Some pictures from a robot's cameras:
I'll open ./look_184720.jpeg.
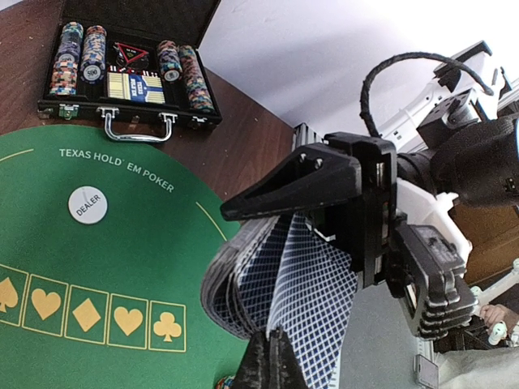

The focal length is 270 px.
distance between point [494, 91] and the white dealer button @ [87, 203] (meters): 0.52
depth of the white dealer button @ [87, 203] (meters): 0.27
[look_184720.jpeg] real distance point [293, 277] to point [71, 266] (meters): 0.24
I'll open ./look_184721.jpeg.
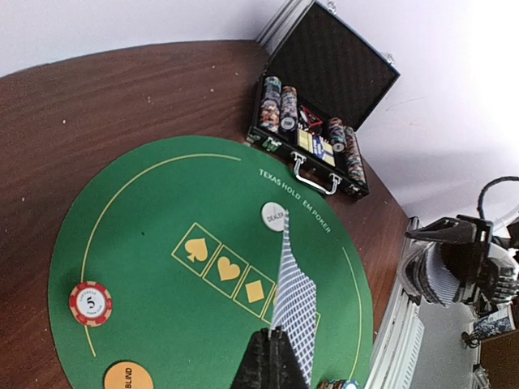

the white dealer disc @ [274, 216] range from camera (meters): 0.41
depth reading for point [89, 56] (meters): 0.35
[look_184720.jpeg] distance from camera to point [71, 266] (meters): 0.23
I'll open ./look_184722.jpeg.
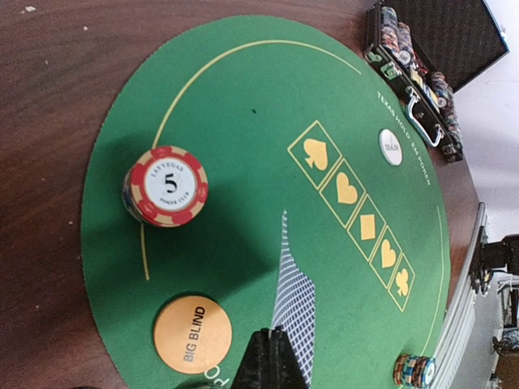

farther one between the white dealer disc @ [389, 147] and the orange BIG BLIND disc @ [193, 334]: white dealer disc
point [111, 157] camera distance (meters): 0.14
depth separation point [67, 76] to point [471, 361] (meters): 0.28
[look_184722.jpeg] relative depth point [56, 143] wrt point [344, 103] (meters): -0.16
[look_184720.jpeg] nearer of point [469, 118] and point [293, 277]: point [293, 277]
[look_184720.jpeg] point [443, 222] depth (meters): 0.11
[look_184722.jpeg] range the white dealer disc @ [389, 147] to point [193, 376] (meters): 0.31
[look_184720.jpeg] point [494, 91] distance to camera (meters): 0.25
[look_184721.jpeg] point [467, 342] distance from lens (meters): 0.61
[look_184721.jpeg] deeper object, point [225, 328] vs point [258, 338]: point [225, 328]
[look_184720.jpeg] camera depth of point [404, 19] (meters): 0.47
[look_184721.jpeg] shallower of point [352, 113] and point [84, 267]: point [84, 267]
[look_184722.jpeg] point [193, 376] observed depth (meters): 0.14
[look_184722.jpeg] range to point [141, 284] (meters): 0.14
